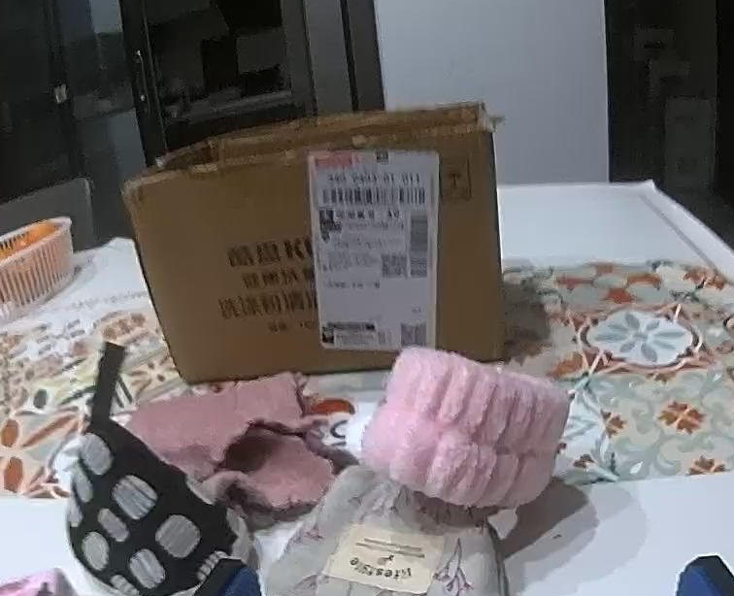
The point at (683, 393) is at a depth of 0.307 m.
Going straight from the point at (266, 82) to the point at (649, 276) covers 3.651 m.
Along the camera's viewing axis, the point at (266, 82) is 3.714 m out.
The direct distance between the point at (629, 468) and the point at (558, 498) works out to 0.042 m.
